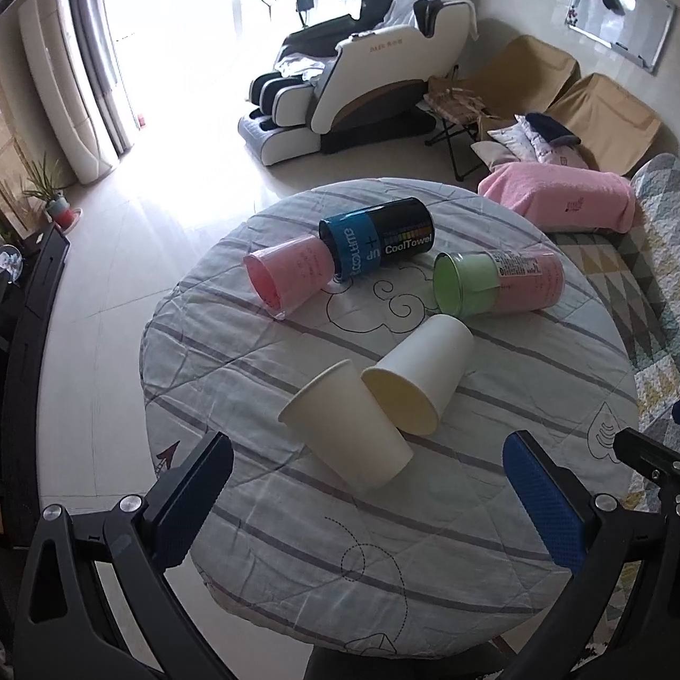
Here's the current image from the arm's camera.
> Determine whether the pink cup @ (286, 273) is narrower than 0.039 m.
No.
